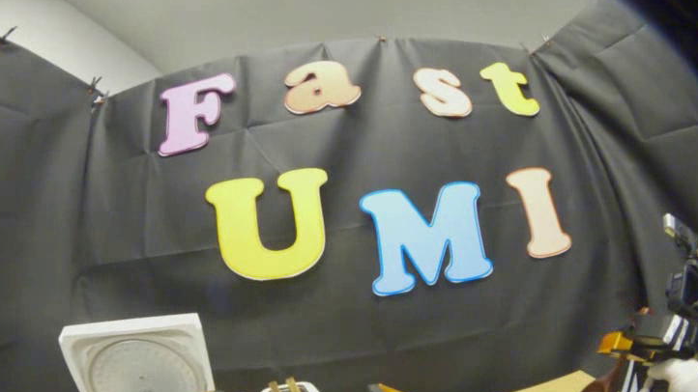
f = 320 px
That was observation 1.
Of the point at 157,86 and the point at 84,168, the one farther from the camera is the point at 157,86.
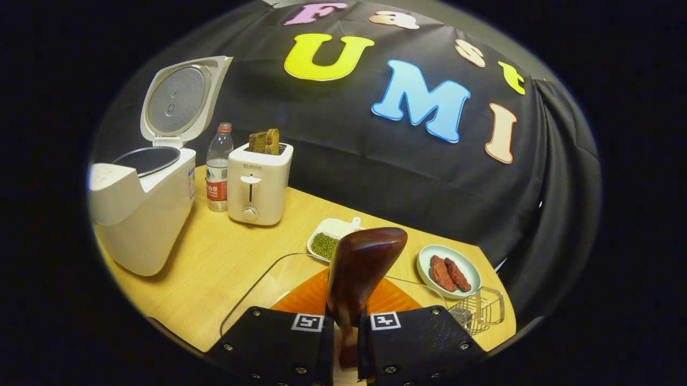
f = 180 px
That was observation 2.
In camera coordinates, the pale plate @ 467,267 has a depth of 34 cm.
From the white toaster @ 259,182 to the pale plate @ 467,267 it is 55 cm.
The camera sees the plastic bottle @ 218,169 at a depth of 28 cm.
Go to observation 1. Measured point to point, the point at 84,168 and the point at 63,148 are 14 cm apart.
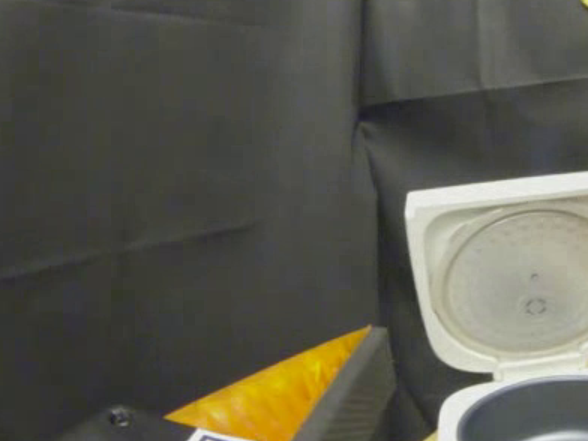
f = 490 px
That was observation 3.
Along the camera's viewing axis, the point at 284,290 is 93 cm out.
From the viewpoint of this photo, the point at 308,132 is 96 cm away.
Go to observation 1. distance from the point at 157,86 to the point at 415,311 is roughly 136 cm
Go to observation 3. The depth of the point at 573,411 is 47 cm.
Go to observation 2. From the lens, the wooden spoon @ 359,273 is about 6 cm away.
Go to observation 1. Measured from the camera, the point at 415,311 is 79 cm away.
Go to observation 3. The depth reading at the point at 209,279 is 84 cm.
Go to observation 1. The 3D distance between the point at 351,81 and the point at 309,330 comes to 93 cm.
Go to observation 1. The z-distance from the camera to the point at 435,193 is 89 cm.
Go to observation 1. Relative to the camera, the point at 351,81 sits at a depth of 103 cm.
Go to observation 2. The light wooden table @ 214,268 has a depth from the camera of 20 cm.
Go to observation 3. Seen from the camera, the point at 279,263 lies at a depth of 93 cm.
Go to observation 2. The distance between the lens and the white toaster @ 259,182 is 28 cm.
